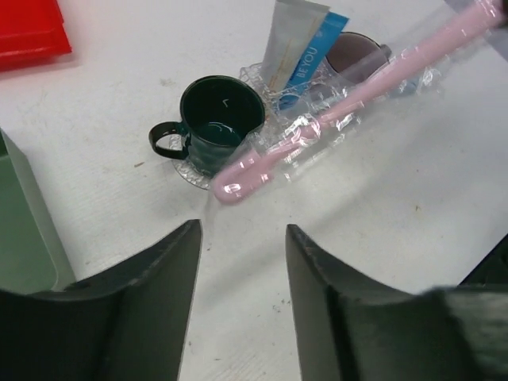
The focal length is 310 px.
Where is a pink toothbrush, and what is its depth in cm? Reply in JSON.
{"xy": [239, 180], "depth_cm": 14.3}
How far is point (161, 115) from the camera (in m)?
0.404
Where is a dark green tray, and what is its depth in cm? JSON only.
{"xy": [34, 262], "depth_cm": 30.8}
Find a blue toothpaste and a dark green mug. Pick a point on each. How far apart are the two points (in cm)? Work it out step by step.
Blue toothpaste: pixel (325, 37), depth ≈ 32.7 cm
Dark green mug: pixel (221, 109), depth ≈ 37.4 cm
Offset in the image plane ≈ 13.1 cm
Depth offset = 37.4 − 32.7 = 4.7 cm
Straight-line distance = √(offset in the image plane² + depth offset²) = √(13.1² + 4.7²) = 13.9 cm
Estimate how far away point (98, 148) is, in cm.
37.0
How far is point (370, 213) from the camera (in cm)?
41.3
